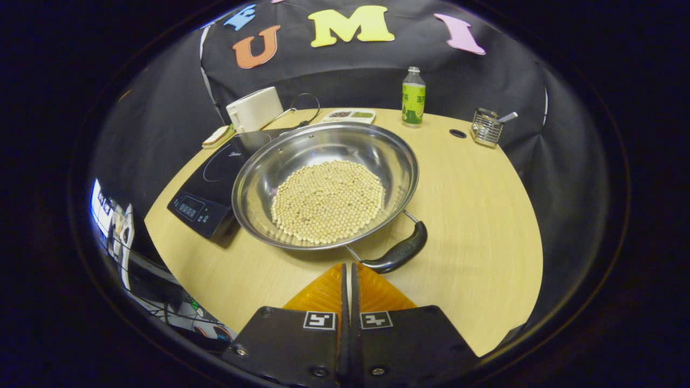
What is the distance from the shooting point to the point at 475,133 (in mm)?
364

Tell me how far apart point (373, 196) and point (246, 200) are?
199 mm

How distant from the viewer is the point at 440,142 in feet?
1.252

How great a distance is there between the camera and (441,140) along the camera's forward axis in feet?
1.274

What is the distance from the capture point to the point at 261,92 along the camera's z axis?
1.589 feet

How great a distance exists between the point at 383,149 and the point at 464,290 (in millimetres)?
285

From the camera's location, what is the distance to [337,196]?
0.278m

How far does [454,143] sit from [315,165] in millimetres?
365

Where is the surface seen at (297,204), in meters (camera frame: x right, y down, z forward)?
(-0.079, 0.011, 0.273)

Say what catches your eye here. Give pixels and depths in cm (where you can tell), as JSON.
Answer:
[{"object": "black induction cooktop", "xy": [207, 186], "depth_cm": 27.3}, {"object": "steel pot", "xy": [302, 153], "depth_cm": 33.2}, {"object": "wire utensil holder", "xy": [487, 127]}, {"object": "green bottle", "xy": [413, 97], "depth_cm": 35.6}, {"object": "white toaster", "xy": [255, 108], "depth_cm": 48.5}, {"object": "divided dish", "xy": [351, 114], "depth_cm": 51.8}]

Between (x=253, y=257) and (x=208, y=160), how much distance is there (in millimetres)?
349

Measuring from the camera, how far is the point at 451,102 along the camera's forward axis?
0.518 meters

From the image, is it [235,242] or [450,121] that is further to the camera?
[450,121]

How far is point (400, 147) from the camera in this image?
0.258 metres

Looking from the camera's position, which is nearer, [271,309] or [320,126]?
[271,309]

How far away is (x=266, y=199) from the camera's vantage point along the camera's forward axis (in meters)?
0.273

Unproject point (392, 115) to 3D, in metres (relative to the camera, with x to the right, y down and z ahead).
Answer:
(0.159, -0.329, 0.523)

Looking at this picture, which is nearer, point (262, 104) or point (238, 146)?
point (238, 146)
